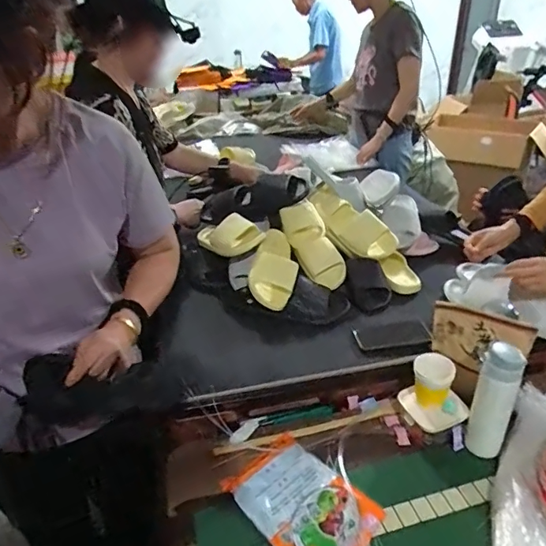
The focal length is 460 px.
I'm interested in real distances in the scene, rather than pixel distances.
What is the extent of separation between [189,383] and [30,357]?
0.900 feet

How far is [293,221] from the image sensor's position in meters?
1.112

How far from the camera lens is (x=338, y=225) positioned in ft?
3.875

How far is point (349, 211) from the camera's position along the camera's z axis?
1174mm

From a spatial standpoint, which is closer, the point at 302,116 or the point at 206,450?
the point at 206,450

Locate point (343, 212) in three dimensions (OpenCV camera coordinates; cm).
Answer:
(18.2, -15.6, 118.3)

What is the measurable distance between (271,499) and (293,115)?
1.876 metres

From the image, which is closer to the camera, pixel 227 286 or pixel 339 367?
pixel 339 367

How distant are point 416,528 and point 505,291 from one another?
0.544 m

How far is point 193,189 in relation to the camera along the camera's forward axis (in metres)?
1.599

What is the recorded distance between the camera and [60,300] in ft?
2.251

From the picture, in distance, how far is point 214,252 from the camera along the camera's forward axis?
44.74 inches

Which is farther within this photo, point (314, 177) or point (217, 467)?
point (314, 177)

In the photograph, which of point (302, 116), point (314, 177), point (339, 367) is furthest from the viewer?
point (302, 116)

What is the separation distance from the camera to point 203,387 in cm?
85.5

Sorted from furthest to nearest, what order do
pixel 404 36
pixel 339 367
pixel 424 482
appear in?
1. pixel 404 36
2. pixel 339 367
3. pixel 424 482

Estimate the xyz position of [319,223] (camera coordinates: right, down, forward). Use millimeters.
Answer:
(113, -120, 1119)

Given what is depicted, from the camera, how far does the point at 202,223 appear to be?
1.236 m

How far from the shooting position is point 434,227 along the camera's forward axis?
128.8 cm

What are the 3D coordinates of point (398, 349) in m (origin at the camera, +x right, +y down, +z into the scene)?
(0.259, 0.159, 0.949)

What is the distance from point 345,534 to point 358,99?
1718mm

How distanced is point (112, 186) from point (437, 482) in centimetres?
74.3

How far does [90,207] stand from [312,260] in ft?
1.754
